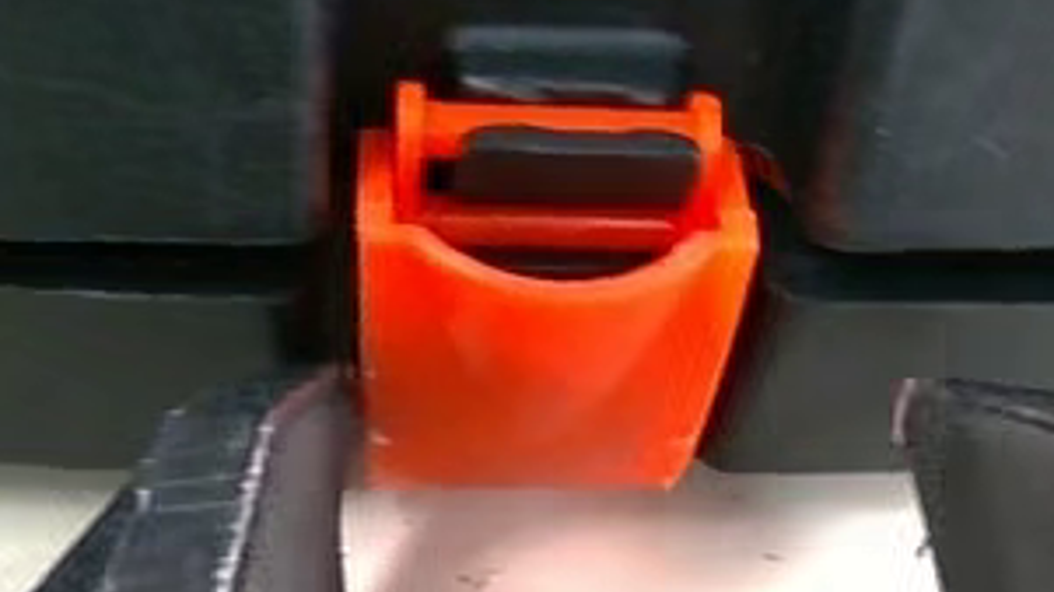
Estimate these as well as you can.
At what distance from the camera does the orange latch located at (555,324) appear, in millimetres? 89 mm from the camera.
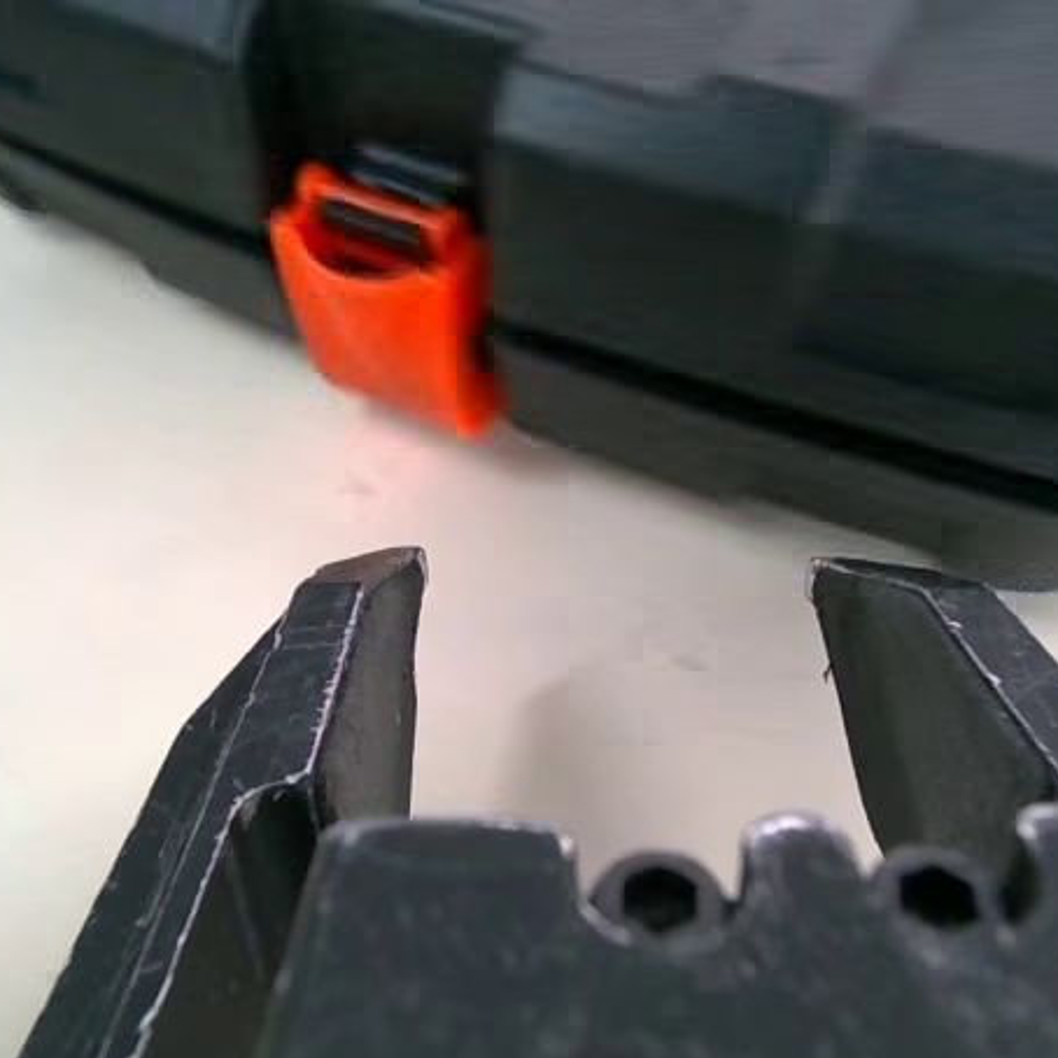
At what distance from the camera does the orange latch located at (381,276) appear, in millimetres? 121 mm from the camera.
